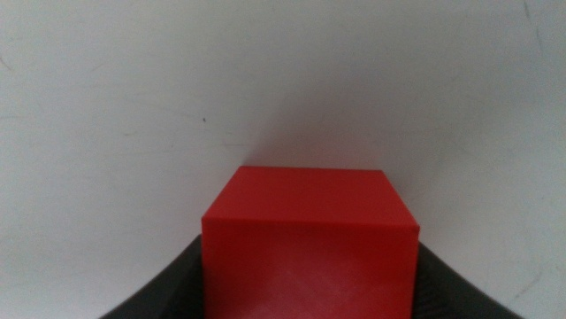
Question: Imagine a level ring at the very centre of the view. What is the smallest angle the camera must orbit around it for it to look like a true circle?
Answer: roughly 12 deg

